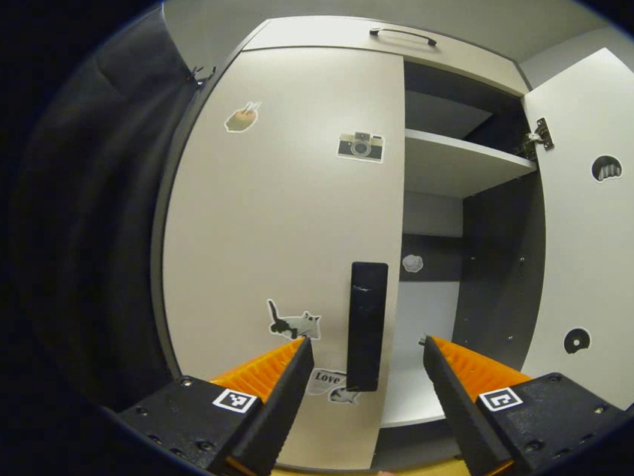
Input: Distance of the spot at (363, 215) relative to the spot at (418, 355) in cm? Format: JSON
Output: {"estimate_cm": 46.7}
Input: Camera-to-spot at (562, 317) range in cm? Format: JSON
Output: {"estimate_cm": 16.3}
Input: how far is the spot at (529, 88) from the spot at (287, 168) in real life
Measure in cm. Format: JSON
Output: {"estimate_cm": 46.7}
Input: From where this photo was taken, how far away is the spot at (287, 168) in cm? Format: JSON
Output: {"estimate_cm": 21.9}
